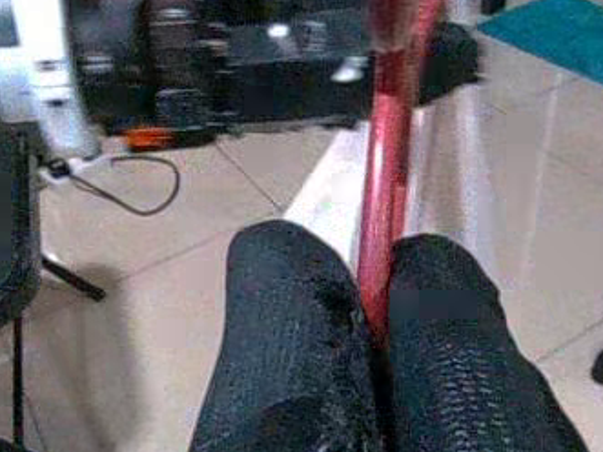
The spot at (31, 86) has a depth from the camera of 18.7 cm.
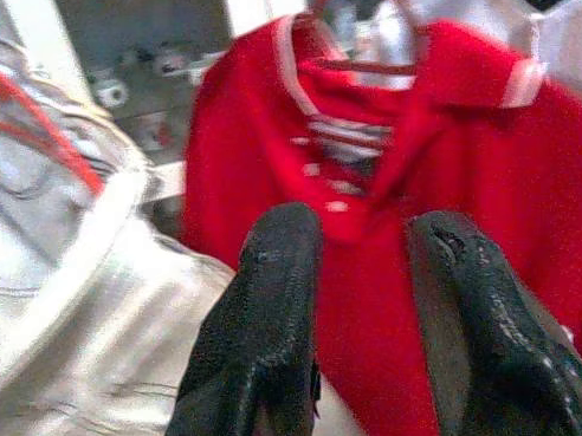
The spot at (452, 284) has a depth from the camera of 7.1 cm.
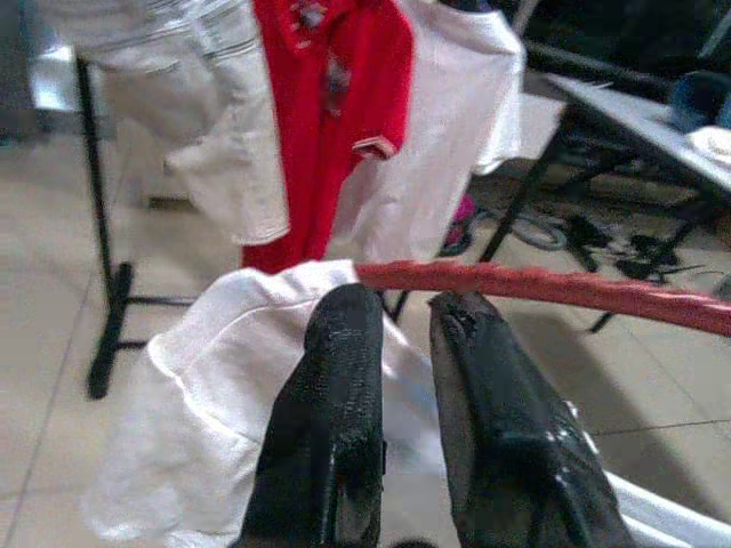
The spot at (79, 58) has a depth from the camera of 62.3 cm.
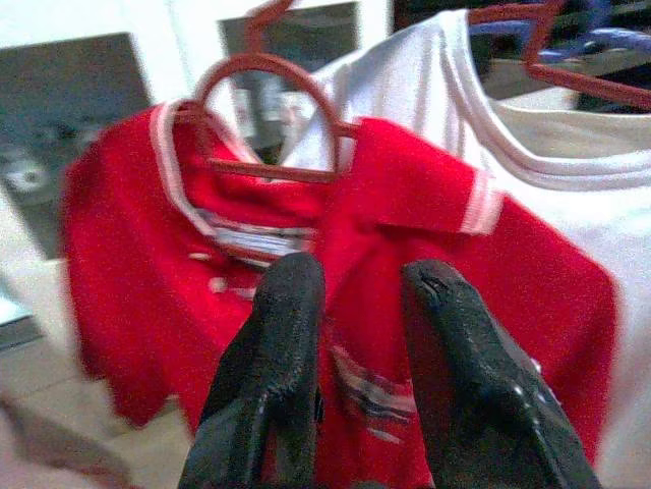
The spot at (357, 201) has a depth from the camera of 19.4 cm.
